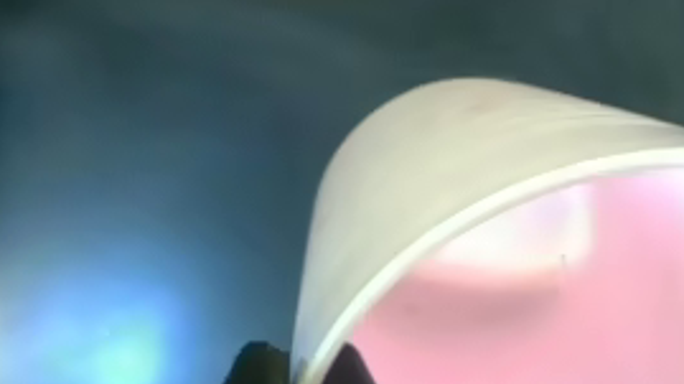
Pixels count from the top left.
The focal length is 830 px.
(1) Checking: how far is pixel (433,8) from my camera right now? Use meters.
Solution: The depth is 0.30 m.
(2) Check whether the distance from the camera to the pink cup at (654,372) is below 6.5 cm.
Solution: No
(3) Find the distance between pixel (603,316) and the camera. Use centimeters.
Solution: 15 cm or so.
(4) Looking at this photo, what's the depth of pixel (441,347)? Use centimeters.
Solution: 16 cm from the camera.
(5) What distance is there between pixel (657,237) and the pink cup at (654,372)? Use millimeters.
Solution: Around 22 mm, point to point.
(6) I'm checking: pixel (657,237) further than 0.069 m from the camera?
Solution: Yes
